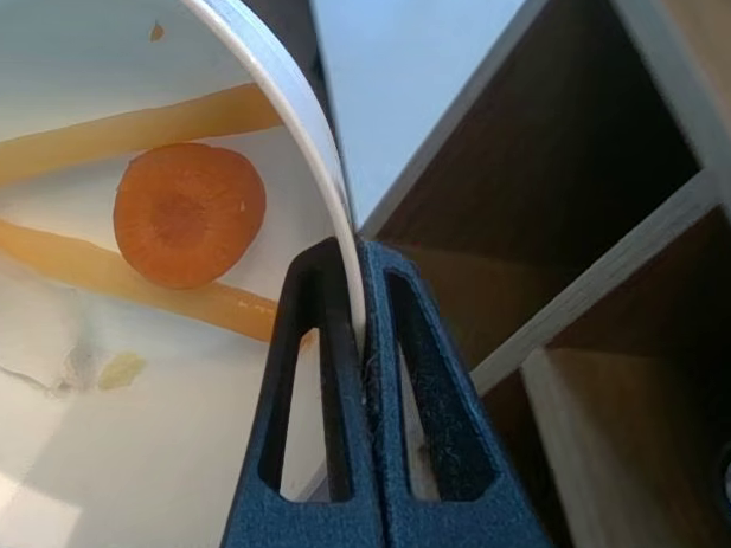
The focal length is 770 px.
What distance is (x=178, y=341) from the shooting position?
183 mm

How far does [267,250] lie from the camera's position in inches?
6.53

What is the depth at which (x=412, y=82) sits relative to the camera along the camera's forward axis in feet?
2.105

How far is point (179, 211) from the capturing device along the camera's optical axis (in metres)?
0.163

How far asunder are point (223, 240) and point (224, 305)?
0.051 ft

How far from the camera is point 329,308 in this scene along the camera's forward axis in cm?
11.7

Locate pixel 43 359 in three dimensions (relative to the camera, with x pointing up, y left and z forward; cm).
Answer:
(-2.1, 7.9, 17.8)

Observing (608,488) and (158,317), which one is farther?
(608,488)

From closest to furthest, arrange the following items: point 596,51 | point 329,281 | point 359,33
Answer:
point 329,281, point 596,51, point 359,33

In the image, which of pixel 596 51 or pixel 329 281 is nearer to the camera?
pixel 329 281

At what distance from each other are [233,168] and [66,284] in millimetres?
53

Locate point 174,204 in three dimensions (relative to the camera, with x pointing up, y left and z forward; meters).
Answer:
(0.015, 0.042, 0.163)

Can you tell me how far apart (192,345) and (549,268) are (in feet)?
1.776

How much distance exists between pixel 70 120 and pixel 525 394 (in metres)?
0.374

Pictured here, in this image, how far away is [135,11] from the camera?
0.470ft

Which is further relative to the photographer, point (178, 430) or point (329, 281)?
point (178, 430)

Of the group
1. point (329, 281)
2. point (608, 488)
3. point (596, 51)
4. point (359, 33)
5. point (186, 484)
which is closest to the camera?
point (329, 281)

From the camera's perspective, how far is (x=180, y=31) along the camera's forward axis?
14.5 centimetres

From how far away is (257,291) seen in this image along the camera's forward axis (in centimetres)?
17.1

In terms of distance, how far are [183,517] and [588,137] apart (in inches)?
18.17

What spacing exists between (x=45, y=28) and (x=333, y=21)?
2.414 ft

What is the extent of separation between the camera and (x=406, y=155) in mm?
625

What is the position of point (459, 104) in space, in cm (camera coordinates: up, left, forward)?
(11.7, -6.2, 53.8)
